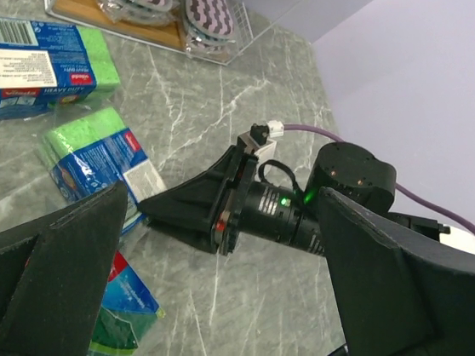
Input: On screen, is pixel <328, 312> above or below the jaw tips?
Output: below
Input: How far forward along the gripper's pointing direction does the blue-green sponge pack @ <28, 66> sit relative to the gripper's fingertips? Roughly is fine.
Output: 7 in
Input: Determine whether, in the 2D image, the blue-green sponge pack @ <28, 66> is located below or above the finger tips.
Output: above
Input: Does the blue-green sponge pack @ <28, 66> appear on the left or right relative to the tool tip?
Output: left
